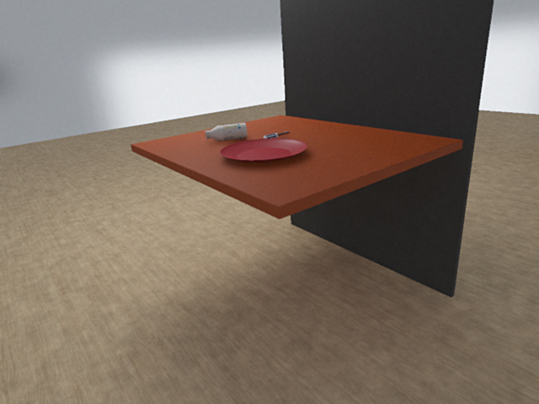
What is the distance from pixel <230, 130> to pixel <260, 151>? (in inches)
8.7
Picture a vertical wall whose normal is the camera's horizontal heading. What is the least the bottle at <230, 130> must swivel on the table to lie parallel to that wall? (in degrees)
16
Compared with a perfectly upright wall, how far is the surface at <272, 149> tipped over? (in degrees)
88
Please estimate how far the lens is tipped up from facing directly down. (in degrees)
68
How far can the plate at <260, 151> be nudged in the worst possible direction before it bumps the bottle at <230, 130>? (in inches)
4.7
